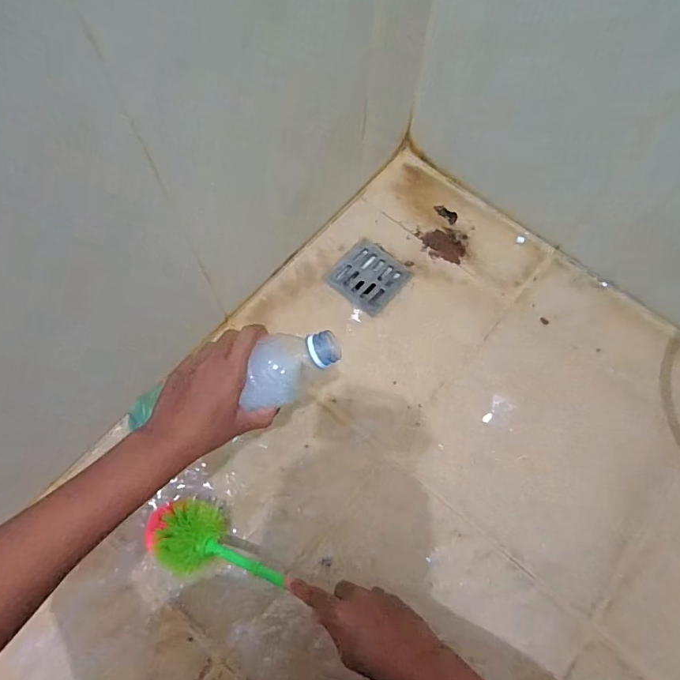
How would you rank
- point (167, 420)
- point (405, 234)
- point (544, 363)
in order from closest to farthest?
1. point (167, 420)
2. point (544, 363)
3. point (405, 234)

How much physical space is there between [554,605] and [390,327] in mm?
400

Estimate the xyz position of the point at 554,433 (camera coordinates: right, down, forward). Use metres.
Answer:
(0.284, 0.125, 0.574)

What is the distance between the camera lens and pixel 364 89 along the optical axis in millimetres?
568

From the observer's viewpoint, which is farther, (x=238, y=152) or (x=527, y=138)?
(x=527, y=138)

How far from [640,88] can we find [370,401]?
1.559 feet

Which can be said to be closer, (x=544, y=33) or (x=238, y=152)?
(x=238, y=152)

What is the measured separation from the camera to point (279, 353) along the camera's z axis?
1.286 ft

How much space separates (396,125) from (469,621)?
26.87 inches

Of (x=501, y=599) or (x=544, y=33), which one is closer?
(x=501, y=599)

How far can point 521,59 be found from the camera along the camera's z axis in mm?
588

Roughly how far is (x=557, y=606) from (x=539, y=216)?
53.8cm

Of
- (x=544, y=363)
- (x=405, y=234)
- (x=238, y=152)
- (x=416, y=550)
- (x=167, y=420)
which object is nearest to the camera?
(x=167, y=420)

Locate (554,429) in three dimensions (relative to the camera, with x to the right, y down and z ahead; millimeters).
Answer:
(285, 120, 577)

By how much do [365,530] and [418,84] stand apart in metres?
0.62

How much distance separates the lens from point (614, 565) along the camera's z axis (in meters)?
0.51

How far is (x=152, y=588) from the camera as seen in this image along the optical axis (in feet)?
1.59

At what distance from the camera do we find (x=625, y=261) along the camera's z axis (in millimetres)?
630

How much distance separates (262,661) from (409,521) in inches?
8.96

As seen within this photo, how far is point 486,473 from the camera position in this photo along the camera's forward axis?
54.9cm

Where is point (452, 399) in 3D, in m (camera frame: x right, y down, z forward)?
(0.152, 0.083, 0.595)

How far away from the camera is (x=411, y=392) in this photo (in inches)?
23.51

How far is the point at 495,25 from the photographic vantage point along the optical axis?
580 millimetres
